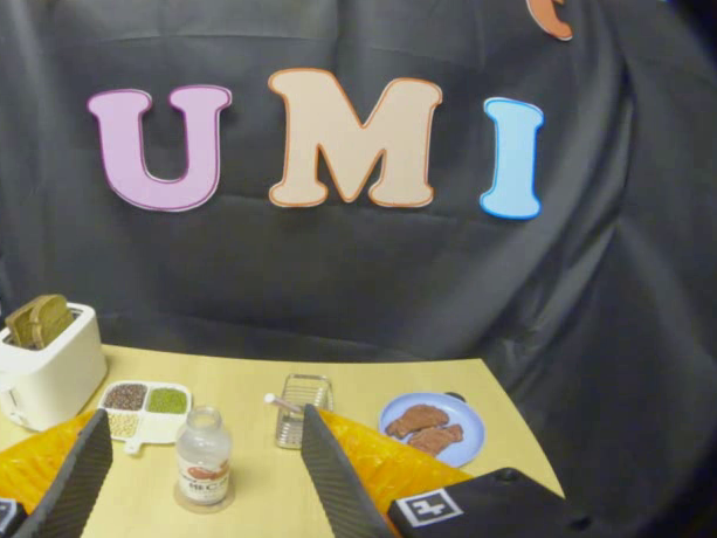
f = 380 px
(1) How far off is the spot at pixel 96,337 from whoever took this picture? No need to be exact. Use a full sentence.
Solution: In camera coordinates, the spot at pixel 96,337 has a depth of 49 centimetres.
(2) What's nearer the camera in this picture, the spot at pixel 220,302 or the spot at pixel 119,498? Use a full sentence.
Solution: Weighing the spot at pixel 220,302 against the spot at pixel 119,498 for camera distance, the nearer is the spot at pixel 119,498.
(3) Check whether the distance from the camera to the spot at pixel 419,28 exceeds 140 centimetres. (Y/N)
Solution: N
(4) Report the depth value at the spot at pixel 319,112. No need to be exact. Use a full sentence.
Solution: The range from the camera to the spot at pixel 319,112 is 68 centimetres.
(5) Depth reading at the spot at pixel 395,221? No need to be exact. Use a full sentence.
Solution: The camera sees the spot at pixel 395,221 at a depth of 80 centimetres.
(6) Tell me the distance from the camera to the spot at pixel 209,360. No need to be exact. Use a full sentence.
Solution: From the viewpoint of this photo, the spot at pixel 209,360 is 66 centimetres away.
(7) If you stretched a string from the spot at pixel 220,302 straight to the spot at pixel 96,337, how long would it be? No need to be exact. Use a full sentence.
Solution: Between the spot at pixel 220,302 and the spot at pixel 96,337, the distance is 31 centimetres.
